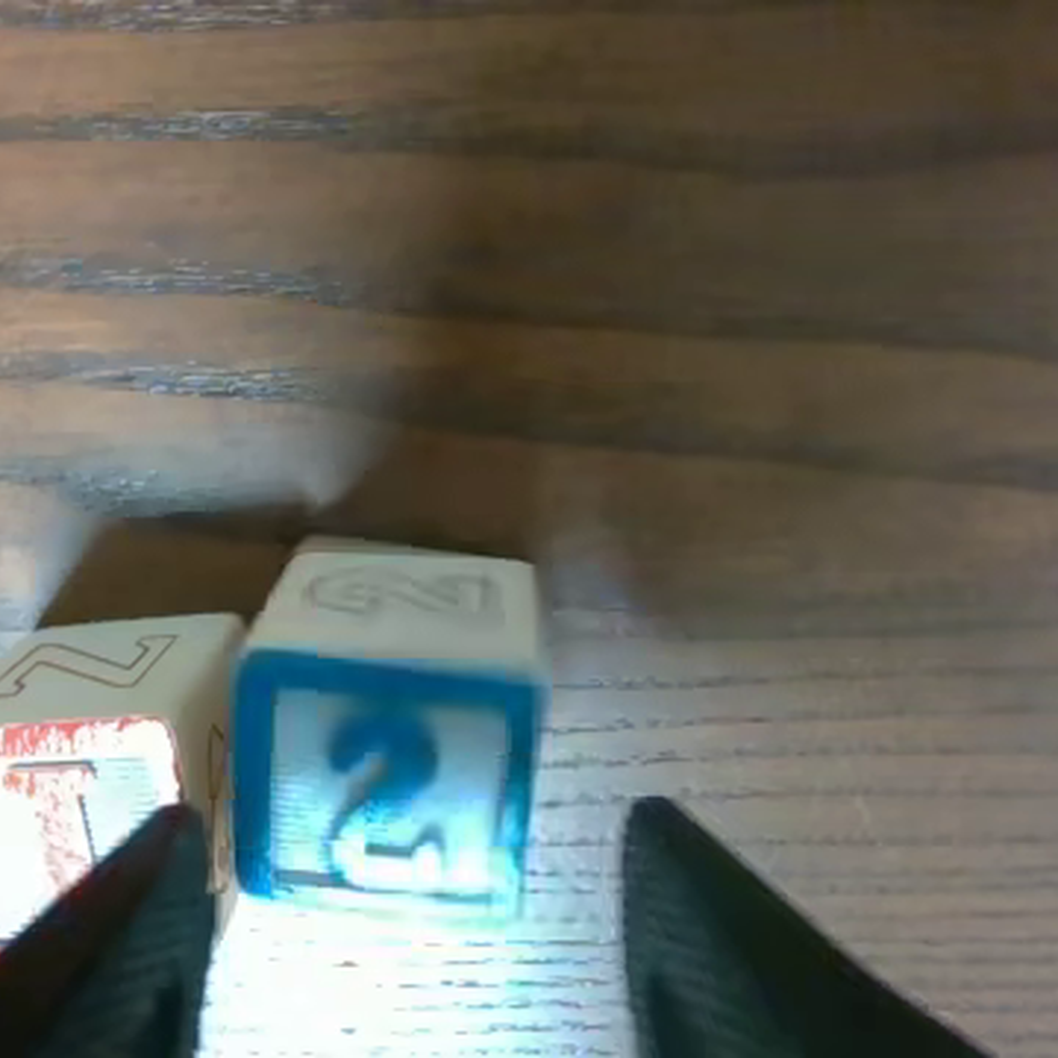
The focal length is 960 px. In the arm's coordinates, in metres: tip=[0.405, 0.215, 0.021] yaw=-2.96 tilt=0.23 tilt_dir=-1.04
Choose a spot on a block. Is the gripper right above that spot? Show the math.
Block: pixel (395, 671)
Going straight down, the gripper lands at: (400, 874)
Offset right in the image ~ 0.000 m
Offset up in the image ~ 0.021 m
Image right, in the arm's axes = (cos(yaw), sin(yaw)) = (cos(-2.96), sin(-2.96)) = (-0.984, -0.181)
Image up, in the arm's axes = (-sin(yaw), cos(yaw)) = (0.181, -0.984)
Move = offset right * image right + offset up * image up = 0.000 * (-0.984, -0.181) + 0.021 * (0.181, -0.984) = (0.004, -0.021) m
Target = tip + move = (0.405, 0.215) + (0.004, -0.021) = (0.409, 0.194) m
Length of the move = sqrt(0.004**2 + (-0.021)**2) = 0.021 m
Lined up (within 0.02 m)? 0.021 >= 0.02, so no
